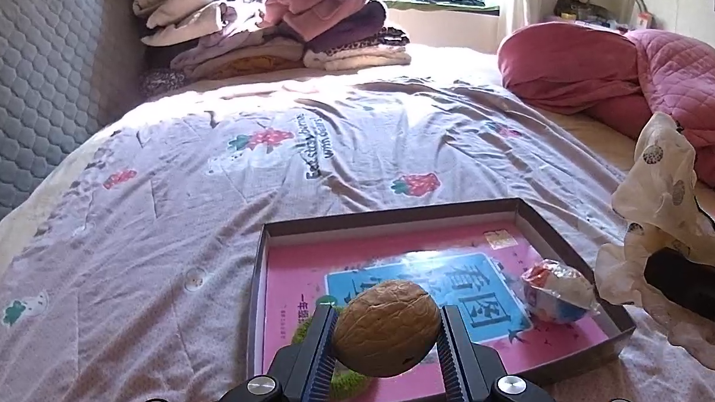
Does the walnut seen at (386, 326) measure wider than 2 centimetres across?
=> Yes
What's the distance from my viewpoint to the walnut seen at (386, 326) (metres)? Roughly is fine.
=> 0.10 metres
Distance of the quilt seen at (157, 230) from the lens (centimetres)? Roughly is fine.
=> 39 centimetres
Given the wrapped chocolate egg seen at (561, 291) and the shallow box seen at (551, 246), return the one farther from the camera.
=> The shallow box
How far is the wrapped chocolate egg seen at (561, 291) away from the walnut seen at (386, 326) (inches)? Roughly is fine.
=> 9 inches
